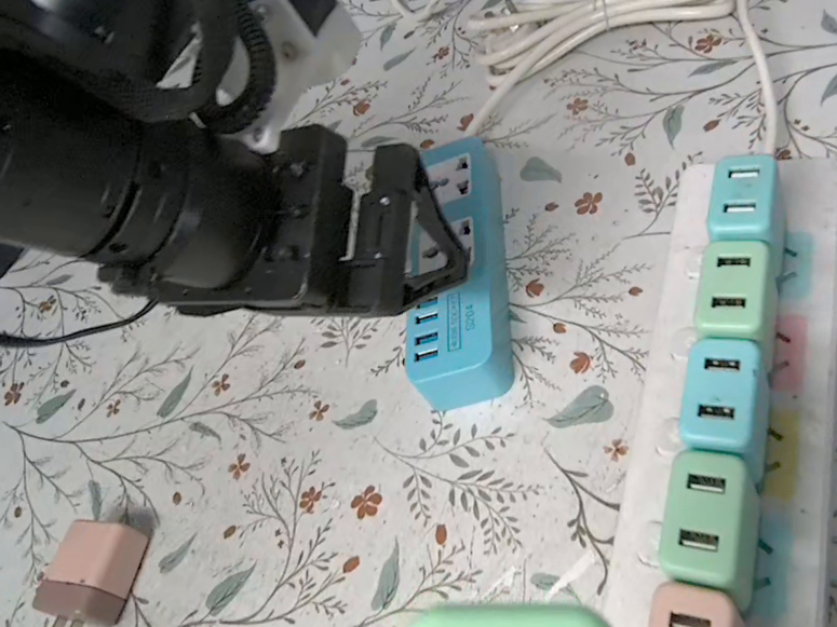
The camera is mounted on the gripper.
Rotate the picture 90 degrees clockwise: which edge, top or bottom, is the plug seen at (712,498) now closer to?
bottom

Which way should the camera turn, right or left, for the plug to still be visible after whatever is at the centre of the current view has left the frame?
right

